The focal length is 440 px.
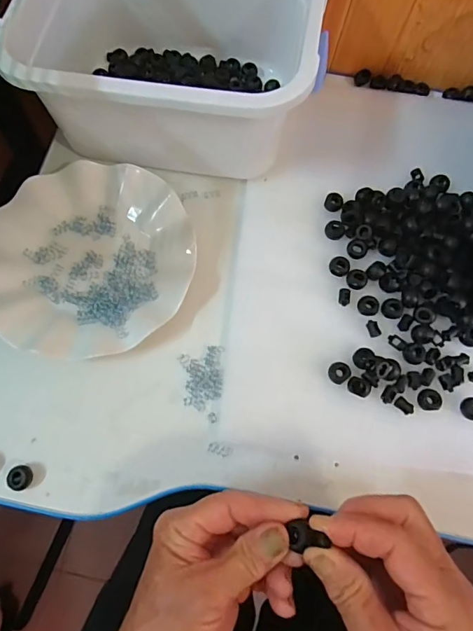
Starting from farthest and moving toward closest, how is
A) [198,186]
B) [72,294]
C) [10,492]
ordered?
[198,186] → [72,294] → [10,492]

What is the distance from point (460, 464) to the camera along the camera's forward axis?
35.8 cm

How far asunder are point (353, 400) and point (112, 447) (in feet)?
0.647

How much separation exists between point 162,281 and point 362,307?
0.174 metres

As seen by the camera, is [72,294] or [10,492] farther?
[72,294]

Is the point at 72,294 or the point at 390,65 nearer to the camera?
the point at 72,294

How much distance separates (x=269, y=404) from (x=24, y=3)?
38.3 cm

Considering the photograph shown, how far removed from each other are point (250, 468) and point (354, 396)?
101 millimetres

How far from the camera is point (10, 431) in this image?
1.143ft

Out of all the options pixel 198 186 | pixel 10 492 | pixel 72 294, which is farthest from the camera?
pixel 198 186

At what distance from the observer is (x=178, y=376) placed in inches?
14.36

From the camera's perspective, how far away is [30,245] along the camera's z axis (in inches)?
15.22

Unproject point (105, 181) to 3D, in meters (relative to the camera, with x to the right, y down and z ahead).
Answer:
(-0.125, -0.128, 0.405)

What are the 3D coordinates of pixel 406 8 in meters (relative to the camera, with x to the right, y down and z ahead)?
(0.161, -0.290, 0.407)

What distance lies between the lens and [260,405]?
0.360 m

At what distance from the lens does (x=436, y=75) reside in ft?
1.543

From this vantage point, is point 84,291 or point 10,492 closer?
point 10,492

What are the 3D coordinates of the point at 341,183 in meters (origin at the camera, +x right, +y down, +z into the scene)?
(0.100, -0.127, 0.419)

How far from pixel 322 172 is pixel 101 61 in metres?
0.271

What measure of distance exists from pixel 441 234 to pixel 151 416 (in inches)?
11.72

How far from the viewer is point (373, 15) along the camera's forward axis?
1.375 ft

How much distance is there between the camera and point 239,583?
255 mm

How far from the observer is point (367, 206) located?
0.402 m
